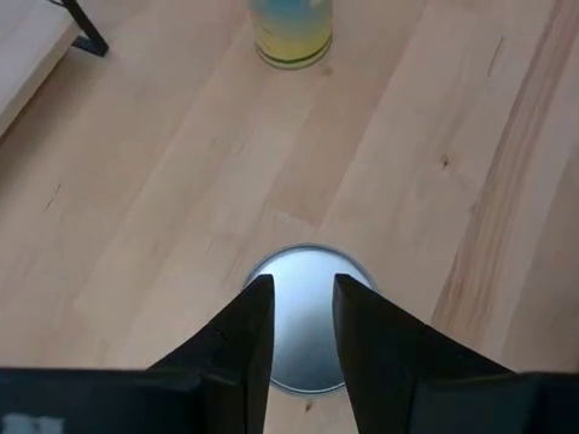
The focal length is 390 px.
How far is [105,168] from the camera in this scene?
0.311 metres

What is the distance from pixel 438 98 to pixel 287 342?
9.63 inches

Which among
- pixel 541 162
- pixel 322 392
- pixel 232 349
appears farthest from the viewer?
pixel 541 162

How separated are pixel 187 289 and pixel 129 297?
0.142 ft

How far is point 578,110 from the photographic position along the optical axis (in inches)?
12.42

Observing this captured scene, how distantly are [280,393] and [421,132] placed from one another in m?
0.221

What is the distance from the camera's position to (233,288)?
10.94 inches

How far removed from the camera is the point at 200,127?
0.320 m

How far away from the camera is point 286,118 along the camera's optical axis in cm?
32.0

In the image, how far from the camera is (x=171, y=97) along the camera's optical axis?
0.331 meters

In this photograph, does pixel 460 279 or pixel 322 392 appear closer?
pixel 322 392

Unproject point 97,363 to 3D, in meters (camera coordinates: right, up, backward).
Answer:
(-0.135, -0.103, -0.263)

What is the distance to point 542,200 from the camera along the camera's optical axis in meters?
0.293

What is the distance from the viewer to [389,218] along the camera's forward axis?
292 millimetres

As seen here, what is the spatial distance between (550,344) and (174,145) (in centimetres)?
30.5

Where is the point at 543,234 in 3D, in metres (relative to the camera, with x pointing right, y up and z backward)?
(0.179, -0.012, -0.285)

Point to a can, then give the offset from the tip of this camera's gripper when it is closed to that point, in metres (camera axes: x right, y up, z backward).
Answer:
[297, 316], offset (0.000, -0.025, -0.066)

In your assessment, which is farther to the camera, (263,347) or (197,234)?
(197,234)
